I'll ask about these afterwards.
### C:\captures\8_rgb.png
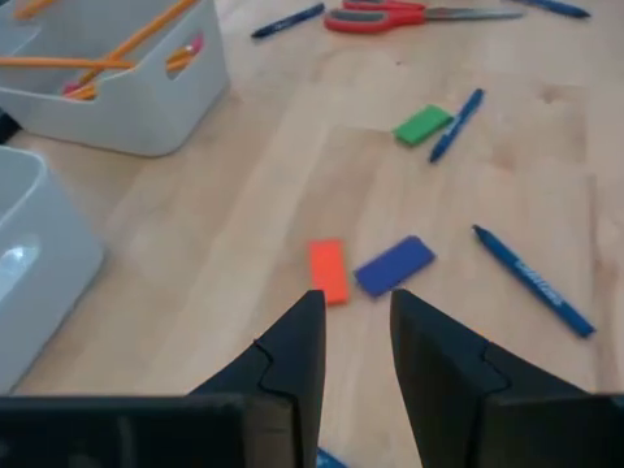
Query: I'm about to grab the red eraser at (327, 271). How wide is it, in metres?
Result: 0.022 metres
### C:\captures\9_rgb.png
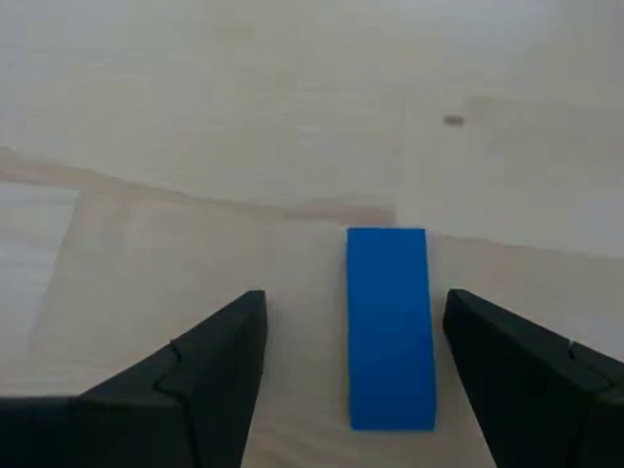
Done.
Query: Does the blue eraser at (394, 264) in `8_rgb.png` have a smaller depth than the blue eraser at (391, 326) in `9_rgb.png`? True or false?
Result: false
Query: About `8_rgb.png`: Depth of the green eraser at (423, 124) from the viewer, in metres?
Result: 0.326 metres
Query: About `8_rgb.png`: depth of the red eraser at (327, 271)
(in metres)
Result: 0.259 metres
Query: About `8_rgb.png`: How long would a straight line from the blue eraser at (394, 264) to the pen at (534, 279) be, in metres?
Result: 0.080 metres
